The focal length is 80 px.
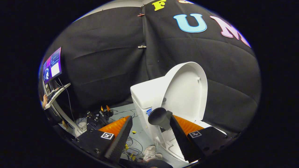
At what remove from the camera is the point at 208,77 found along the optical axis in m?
0.483

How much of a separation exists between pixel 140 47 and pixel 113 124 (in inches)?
40.69

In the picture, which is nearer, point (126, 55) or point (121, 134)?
point (121, 134)

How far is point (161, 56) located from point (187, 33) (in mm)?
476

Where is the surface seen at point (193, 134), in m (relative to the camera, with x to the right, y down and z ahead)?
(0.050, 0.065, 0.064)

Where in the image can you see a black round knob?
(158,116)

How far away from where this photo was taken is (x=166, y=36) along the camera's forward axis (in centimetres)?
65.2

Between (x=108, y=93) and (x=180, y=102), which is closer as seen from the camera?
(x=180, y=102)

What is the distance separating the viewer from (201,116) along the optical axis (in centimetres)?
34.0

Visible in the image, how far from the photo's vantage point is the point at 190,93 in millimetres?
271

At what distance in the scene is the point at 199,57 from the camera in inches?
19.20

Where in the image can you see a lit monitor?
(52,64)

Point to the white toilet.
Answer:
[145, 93]

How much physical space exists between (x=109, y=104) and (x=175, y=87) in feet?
3.364

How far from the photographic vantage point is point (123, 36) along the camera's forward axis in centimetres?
68.4

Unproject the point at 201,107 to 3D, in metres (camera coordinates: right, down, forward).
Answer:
(0.272, 0.128, 0.337)

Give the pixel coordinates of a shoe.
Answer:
(150, 151)

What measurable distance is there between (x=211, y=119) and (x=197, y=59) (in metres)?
0.656

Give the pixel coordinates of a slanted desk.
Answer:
[55, 93]

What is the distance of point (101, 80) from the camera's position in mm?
748

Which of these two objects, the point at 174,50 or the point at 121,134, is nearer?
the point at 121,134

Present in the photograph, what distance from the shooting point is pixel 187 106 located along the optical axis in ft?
0.913
